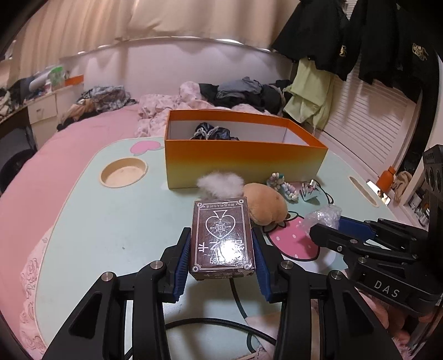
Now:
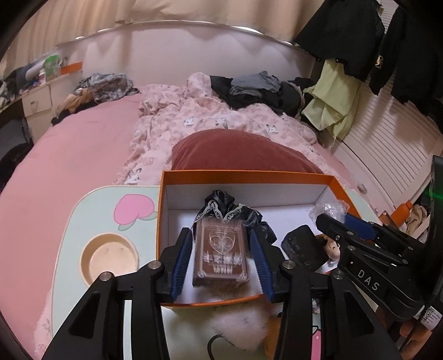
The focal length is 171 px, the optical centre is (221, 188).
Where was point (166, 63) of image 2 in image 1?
[159, 76]
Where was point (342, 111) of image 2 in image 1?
[318, 102]
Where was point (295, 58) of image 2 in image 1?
[274, 64]
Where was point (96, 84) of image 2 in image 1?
[98, 94]
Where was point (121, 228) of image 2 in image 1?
[136, 154]
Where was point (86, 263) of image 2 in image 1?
[105, 177]
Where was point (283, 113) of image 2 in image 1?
[265, 110]
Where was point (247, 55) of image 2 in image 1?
[230, 64]
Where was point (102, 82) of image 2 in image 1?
[103, 94]
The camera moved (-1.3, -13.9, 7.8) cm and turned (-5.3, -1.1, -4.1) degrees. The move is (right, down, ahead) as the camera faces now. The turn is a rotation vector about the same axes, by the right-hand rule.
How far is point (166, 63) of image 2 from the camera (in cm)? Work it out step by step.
In image 1: (159, 76)
Lens distortion: too large to triangulate
Depth by eye ≈ 91.4 cm
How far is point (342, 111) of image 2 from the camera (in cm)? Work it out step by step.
In image 1: (318, 102)
Lens distortion: too large to triangulate
Depth by eye ≈ 71.0 cm
